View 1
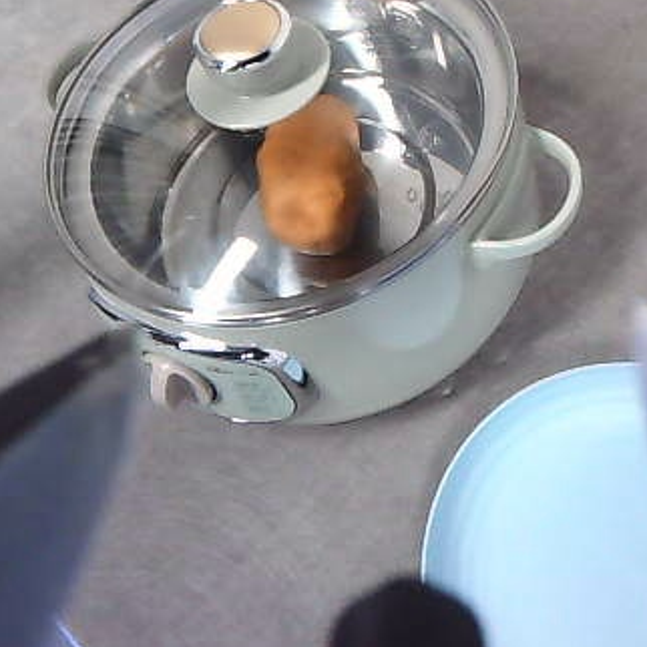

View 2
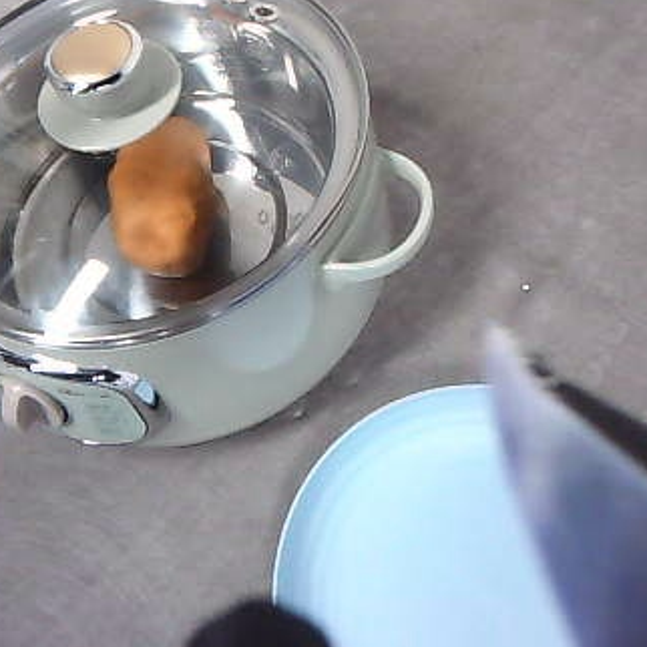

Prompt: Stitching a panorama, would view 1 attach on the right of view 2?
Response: no

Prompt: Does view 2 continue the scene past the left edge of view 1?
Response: no

